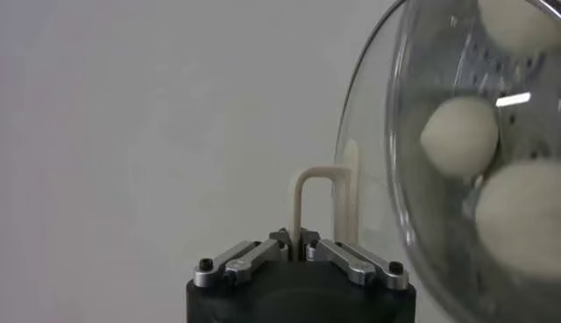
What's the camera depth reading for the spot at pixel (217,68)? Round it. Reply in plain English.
Approximately 53 cm.

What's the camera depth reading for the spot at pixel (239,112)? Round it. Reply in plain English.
Approximately 53 cm.

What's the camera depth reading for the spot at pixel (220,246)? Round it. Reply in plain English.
Approximately 53 cm.

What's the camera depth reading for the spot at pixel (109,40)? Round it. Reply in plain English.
Approximately 53 cm.

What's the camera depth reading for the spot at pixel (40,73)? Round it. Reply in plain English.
Approximately 54 cm.

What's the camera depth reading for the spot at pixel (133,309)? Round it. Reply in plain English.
Approximately 54 cm.

